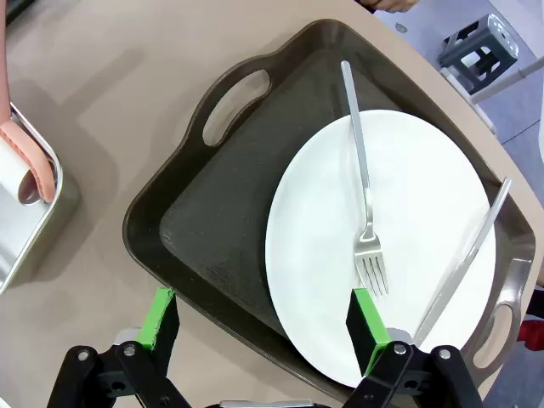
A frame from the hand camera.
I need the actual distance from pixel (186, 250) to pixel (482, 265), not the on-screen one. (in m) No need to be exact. approximately 0.30 m
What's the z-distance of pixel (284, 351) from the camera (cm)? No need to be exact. approximately 23 cm
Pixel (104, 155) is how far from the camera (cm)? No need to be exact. approximately 23 cm
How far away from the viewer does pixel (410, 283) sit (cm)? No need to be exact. approximately 26 cm
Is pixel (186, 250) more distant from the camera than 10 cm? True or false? true
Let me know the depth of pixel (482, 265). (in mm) approximately 274 mm
